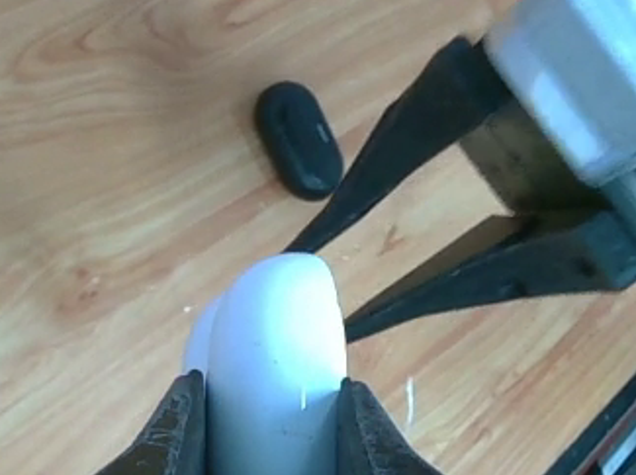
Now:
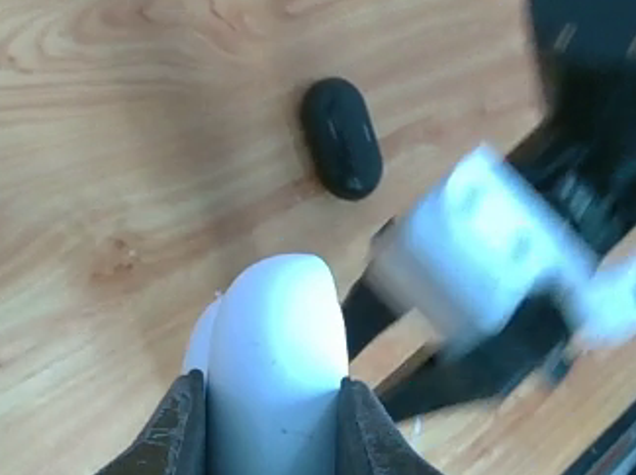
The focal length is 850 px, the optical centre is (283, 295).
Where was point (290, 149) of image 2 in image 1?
[248, 158]
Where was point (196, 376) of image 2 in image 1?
on the gripper
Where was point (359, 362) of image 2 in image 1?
hidden
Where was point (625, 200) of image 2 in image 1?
moved
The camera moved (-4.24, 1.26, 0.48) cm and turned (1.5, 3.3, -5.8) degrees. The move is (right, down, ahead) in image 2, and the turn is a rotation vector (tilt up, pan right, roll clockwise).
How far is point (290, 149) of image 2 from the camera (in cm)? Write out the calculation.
In image 1: (248, 158)
Lens distortion: small
With the camera's turn undone = (248, 158) rotated by (-1.5, -3.3, 5.8) degrees = (212, 175)
Disparity in x = 212 - 290 = -78 px
Pixels from centre = 212 - 283 = -71 px
Depth = (focal length × move right - pixels from centre × move ahead) / disparity = (850 × (-4.24) - (-71) × 0.48) / (-78) = (-3604 - (-34.08)) / (-78) = -3569.92 / (-78) = 45.8 cm
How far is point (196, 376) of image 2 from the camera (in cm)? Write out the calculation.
In image 1: it moves with the camera, so can't triangulate
Estimated depth ≈ 14.6 cm
